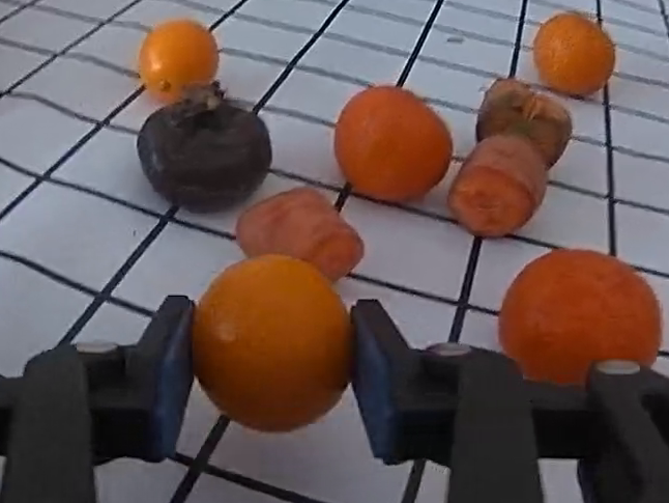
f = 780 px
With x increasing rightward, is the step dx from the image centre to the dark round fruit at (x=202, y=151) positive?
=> no
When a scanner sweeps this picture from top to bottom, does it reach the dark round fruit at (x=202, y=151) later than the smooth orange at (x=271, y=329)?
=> no
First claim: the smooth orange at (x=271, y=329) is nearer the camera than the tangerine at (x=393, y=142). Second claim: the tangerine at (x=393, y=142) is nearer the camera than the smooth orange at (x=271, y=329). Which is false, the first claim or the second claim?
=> the second claim
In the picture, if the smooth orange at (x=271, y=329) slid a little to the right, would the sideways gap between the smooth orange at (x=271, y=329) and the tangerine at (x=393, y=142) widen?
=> no
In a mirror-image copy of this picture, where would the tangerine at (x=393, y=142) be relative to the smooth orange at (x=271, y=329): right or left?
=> left
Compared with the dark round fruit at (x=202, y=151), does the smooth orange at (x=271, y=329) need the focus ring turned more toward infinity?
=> no
